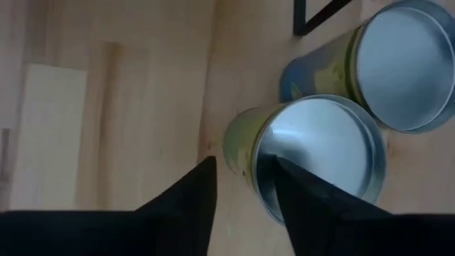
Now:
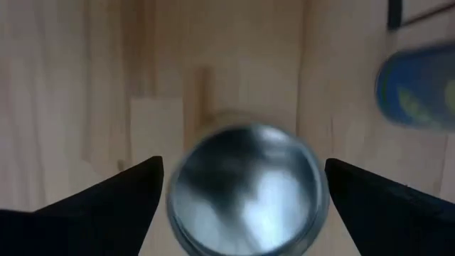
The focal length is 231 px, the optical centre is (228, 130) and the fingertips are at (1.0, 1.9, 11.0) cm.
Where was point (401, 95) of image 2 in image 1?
[292, 90]
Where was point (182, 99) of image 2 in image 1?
[86, 73]
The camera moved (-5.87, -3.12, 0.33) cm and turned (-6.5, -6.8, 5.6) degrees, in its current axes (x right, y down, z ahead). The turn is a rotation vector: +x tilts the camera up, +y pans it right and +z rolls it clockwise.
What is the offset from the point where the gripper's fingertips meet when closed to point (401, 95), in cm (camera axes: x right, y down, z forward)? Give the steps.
Same point in image 1: (292, 90)
Lens distortion: small
With the camera's turn undone = (292, 90) rotated by (6.5, 6.8, -5.6) degrees = (319, 52)
Shift in x = 319 - 401 = -82 px
Pixels from centre = 319 - 228 = 91 px
Depth = (focal length × move right - pixels from centre × move ahead) / shift = (231 × (-5.87) - 91 × 0.33) / (-82) = (-1355.97 - 30.03) / (-82) = -1386 / (-82) = 16.9 cm
Right of the camera ≈ 12.8 cm
Down from the camera ≈ -2.6 cm
Offset = (right, down, depth) - fingertips = (12.8, -2.6, 16.9) - (1.0, 1.9, 11.0) = (11.8, -4.5, 5.9) cm
Between the fingers? no
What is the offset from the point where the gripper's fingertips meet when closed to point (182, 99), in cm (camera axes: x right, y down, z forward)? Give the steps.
Same point in image 1: (86, 73)
Lens distortion: small
With the camera's turn undone = (86, 73) rotated by (6.5, 6.8, -5.6) degrees = (112, 62)
Shift in x = 112 - 182 = -70 px
Pixels from centre = 112 - 228 = -116 px
Depth = (focal length × move right - pixels from centre × move ahead) / shift = (231 × (-5.87) - (-116) × 0.33) / (-70) = (-1355.97 - (-38.28)) / (-70) = -1317.69 / (-70) = 18.8 cm
Right of the camera = (x - centre x) × depth / focal length = (182 - 228) × 18.8 / 231 = -3.7 cm
Down from the camera = (y - centre y) × depth / focal length = (99 - 130) × 18.8 / 231 = -2.5 cm
Offset = (right, down, depth) - fingertips = (-3.7, -2.5, 18.8) - (1.0, 1.9, 11.0) = (-4.7, -4.4, 7.8) cm
Between the fingers? no
